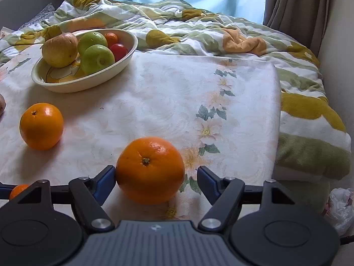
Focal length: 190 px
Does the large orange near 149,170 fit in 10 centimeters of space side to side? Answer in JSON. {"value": true}
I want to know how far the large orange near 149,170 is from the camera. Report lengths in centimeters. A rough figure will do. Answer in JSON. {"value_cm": 12}
